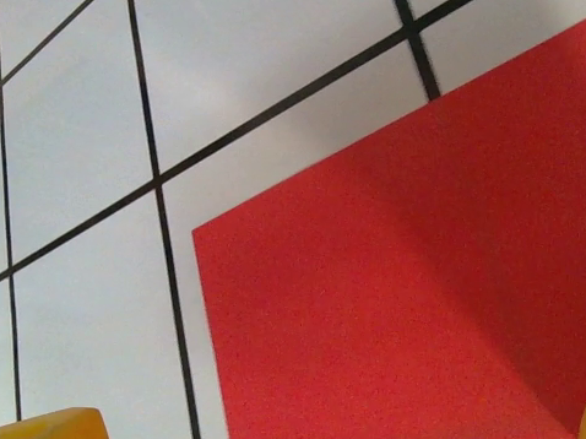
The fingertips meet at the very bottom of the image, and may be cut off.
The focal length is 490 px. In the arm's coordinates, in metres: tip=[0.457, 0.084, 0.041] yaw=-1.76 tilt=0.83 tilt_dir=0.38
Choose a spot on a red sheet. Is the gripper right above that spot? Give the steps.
Red sheet: pixel (503, 263)
Going straight down, the gripper lands at: (398, 415)
Error right in the image ~ 0.028 m
Error up in the image ~ 0.034 m
Image right, in the arm's axes = (cos(yaw), sin(yaw)) = (cos(-1.76), sin(-1.76)) = (-0.188, -0.982)
Image up, in the arm's axes = (-sin(yaw), cos(yaw)) = (0.982, -0.188)
Move = error right * image right + error up * image up = 0.028 * (-0.188, -0.982) + 0.034 * (0.982, -0.188) = (0.028, -0.034) m
New position = tip + move = (0.457, 0.084) + (0.028, -0.034) = (0.485, 0.050) m
Distance to move = sqrt(0.028**2 + (-0.034)**2) = 0.044 m
Lined up (within 0.02 m)? 0.044 >= 0.02, so no
